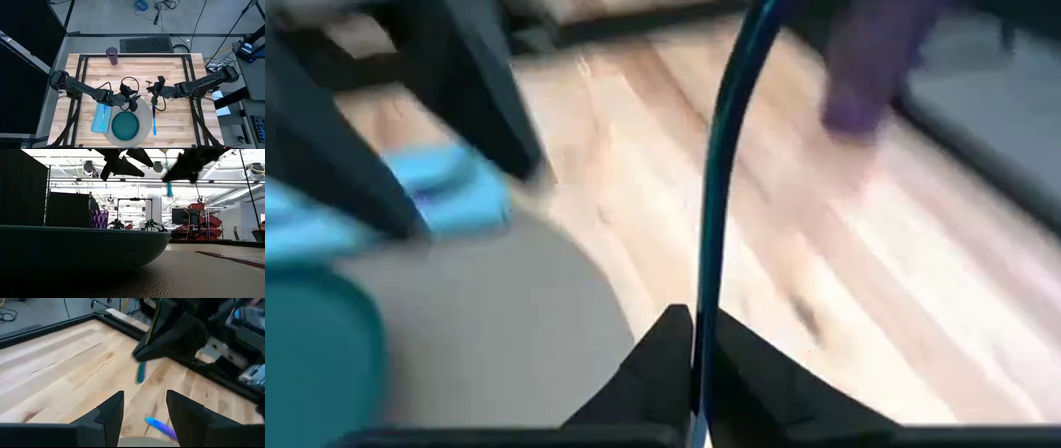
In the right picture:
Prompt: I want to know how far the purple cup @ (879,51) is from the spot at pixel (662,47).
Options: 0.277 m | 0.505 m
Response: 0.277 m

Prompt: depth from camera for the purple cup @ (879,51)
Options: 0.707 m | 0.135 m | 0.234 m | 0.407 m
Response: 0.407 m

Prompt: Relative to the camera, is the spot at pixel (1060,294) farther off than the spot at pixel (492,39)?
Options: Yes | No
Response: Yes

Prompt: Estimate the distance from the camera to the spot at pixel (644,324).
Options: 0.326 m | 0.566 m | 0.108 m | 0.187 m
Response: 0.326 m

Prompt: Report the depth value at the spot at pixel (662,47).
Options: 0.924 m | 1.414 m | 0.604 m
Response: 0.604 m

